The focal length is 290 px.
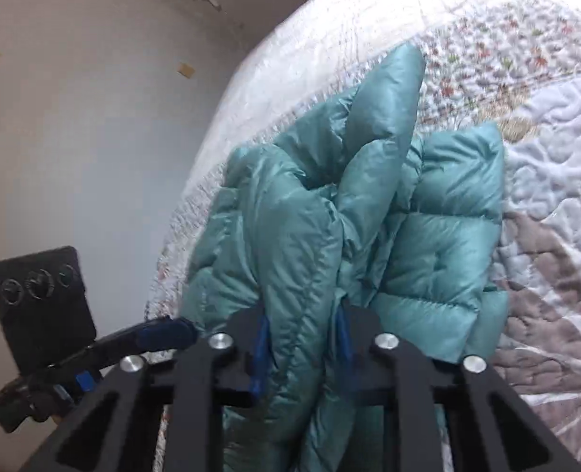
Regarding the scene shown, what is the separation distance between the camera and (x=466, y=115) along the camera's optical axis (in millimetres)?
196

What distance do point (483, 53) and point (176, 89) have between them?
5.297 ft

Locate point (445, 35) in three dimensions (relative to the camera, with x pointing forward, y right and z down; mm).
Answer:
(242, 178, -227)

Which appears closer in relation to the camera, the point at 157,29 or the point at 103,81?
the point at 103,81

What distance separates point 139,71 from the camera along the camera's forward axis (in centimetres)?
126.1

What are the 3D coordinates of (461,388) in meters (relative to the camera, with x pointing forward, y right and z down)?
(0.062, 0.046, 0.043)

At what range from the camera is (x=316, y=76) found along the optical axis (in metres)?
0.461

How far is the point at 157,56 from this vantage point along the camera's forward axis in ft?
4.373

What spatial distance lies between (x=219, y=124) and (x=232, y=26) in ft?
4.054

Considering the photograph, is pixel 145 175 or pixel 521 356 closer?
pixel 521 356

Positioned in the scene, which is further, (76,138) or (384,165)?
(76,138)

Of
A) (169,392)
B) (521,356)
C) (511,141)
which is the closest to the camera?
(169,392)

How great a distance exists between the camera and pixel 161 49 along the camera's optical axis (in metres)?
1.345

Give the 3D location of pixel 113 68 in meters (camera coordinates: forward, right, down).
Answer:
(1.152, -0.959, -0.861)

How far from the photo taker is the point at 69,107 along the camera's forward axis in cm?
99.3

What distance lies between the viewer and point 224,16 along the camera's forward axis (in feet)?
4.810

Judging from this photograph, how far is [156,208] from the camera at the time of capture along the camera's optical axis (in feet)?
4.251

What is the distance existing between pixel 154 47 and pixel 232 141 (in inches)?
50.11

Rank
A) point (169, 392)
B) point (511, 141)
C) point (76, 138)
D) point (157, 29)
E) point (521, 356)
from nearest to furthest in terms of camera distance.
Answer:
point (169, 392) → point (521, 356) → point (511, 141) → point (76, 138) → point (157, 29)

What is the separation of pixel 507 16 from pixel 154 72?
1.664 m

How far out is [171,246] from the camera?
0.733 metres

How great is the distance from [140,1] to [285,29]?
51.66 inches

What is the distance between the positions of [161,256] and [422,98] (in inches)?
29.85
